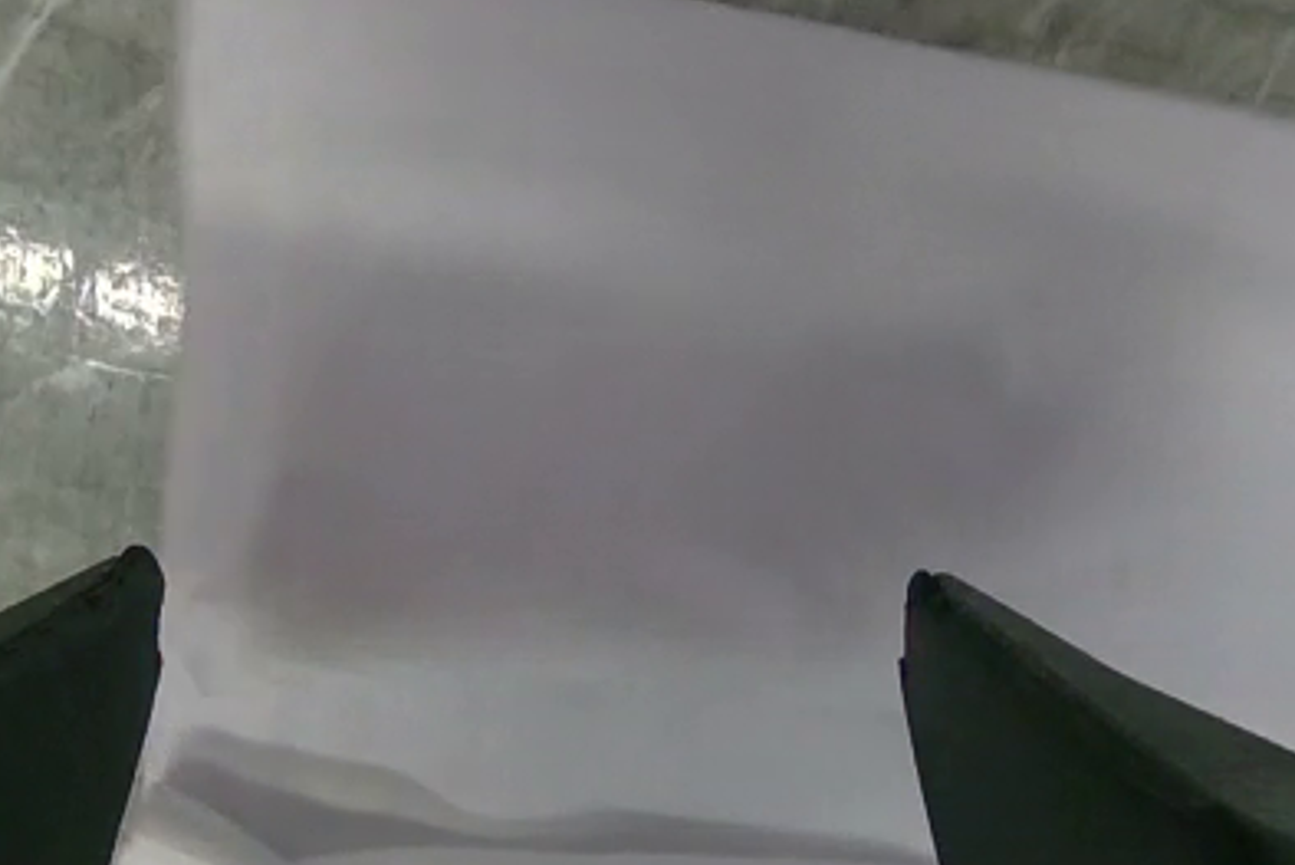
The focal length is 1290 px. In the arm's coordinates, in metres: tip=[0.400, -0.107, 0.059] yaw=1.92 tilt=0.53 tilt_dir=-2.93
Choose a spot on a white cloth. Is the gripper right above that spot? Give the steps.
White cloth: at (626, 327)
Spot straight below the gripper: (518, 453)
Offset right in the image ≈ 0.015 m
Offset up in the image ≈ 0.020 m
Image right, in the arm's axes = (cos(yaw), sin(yaw)) = (cos(1.92), sin(1.92)) = (-0.342, 0.940)
Image up, in the arm's axes = (-sin(yaw), cos(yaw)) = (-0.940, -0.342)
Move = offset right × image right + offset up × image up = 0.015 × (-0.342, 0.940) + 0.020 × (-0.940, -0.342) = (-0.024, 0.007) m
Target = tip + move = (0.400, -0.107) + (-0.024, 0.007) = (0.376, -0.100) m
Length of the move = √((-0.024)² + 0.007²) = 0.025 m
Lined up (within 0.02 m)? 0.025 ≥ 0.02, so no
